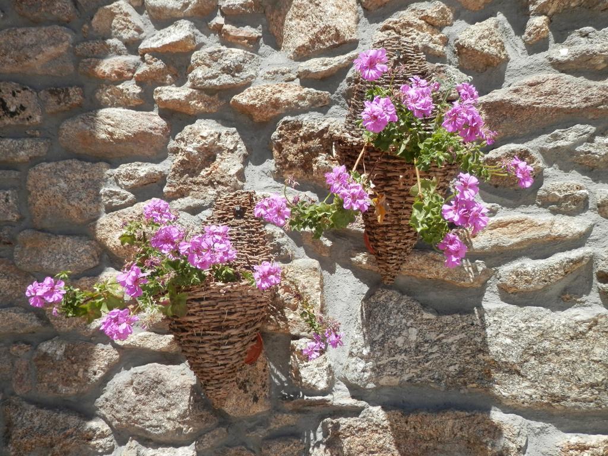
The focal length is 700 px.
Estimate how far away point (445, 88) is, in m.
1.330
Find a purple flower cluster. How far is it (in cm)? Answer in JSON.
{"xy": [466, 205], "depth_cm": 115.5}
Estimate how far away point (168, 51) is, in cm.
158.2
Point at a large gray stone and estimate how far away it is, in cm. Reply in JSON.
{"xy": [155, 403], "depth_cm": 151.1}
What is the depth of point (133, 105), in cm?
160.4
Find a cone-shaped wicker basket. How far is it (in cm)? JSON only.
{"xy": [387, 162], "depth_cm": 127.0}
